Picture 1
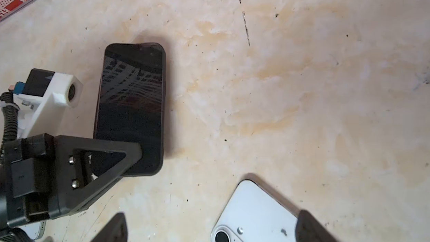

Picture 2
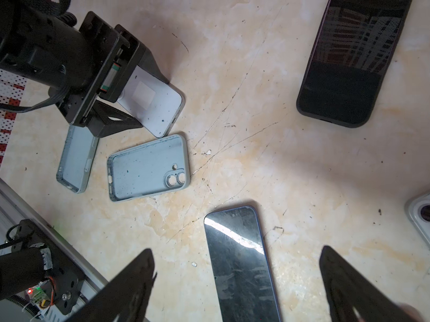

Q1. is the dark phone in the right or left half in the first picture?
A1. left

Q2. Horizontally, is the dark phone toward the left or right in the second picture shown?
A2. right

